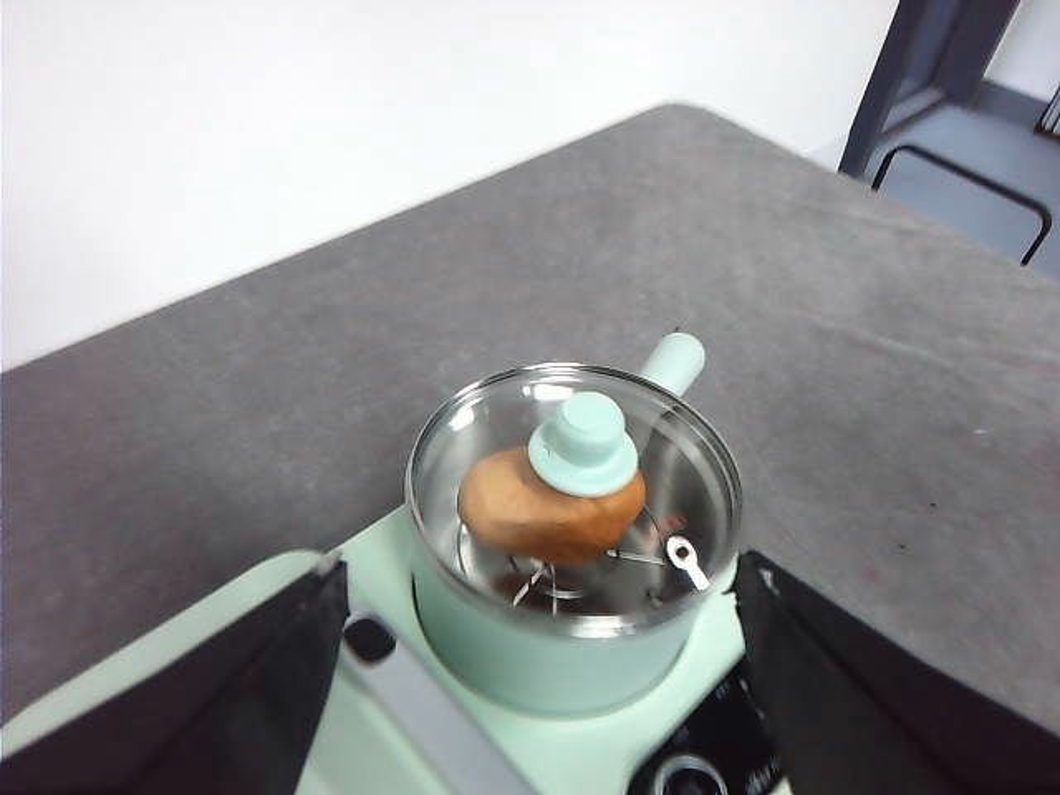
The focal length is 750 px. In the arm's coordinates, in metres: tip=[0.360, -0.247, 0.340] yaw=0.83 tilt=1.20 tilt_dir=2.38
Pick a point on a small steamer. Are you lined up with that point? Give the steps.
Small steamer: at (573, 636)
Going straight down, the gripper lands: below the image
Error right in the image: about 0.020 m
Error up in the image: about 0.090 m
Image right, in the arm's axes = (cos(yaw), sin(yaw)) = (cos(0.83), sin(0.83)) = (0.675, 0.738)
Image up, in the arm's axes = (-sin(yaw), cos(yaw)) = (-0.738, 0.675)
Move = error right * image right + error up * image up = 0.020 * (0.675, 0.738) + 0.090 * (-0.738, 0.675) = (-0.053, 0.076) m
Goal = tip + move = (0.360, -0.247) + (-0.053, 0.076) = (0.307, -0.171) m
Length of the move = sqrt((-0.053)^2 + 0.076^2) = 0.093 m
Lined up (within 0.02 m)? 0.093 >= 0.02, so no
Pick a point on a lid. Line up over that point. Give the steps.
Lid: at (580, 444)
Going straight down, the gripper lands: below the image
Error right in the image: about 0.022 m
Error up in the image: about 0.158 m
Image right, in the arm's axes = (cos(yaw), sin(yaw)) = (cos(0.83), sin(0.83)) = (0.675, 0.738)
Image up, in the arm's axes = (-sin(yaw), cos(yaw)) = (-0.738, 0.675)
Move = error right * image right + error up * image up = 0.022 * (0.675, 0.738) + 0.158 * (-0.738, 0.675) = (-0.102, 0.123) m
Goal = tip + move = (0.360, -0.247) + (-0.102, 0.123) = (0.258, -0.124) m
Length of the move = sqrt((-0.102)^2 + 0.123^2) = 0.160 m
Lined up to begin with (within 0.02 m)? 0.160 >= 0.02, so no
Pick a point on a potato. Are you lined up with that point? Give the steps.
Potato: at (534, 510)
Going straight down, the gripper lands: below the image
Error right in the image: about 0.003 m
Error up in the image: about 0.155 m
Image right, in the arm's axes = (cos(yaw), sin(yaw)) = (cos(0.83), sin(0.83)) = (0.675, 0.738)
Image up, in the arm's axes = (-sin(yaw), cos(yaw)) = (-0.738, 0.675)
Move = error right * image right + error up * image up = 0.003 * (0.675, 0.738) + 0.155 * (-0.738, 0.675) = (-0.112, 0.107) m
Goal = tip + move = (0.360, -0.247) + (-0.112, 0.107) = (0.248, -0.140) m
Length of the move = sqrt((-0.112)^2 + 0.107^2) = 0.155 m
Lined up (within 0.02 m)? 0.155 >= 0.02, so no
